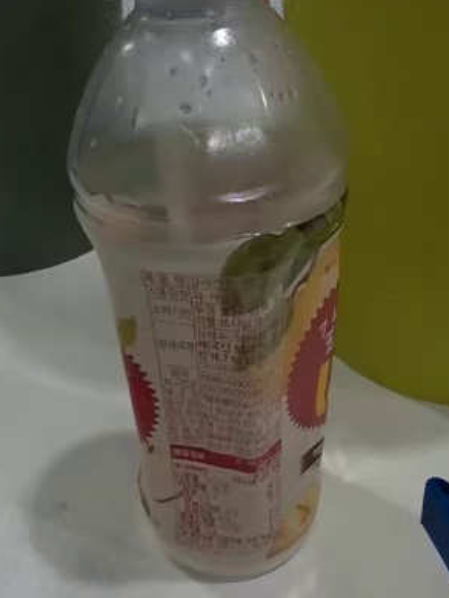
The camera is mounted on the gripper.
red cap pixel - no red cap in this image
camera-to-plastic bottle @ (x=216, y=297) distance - 134 mm
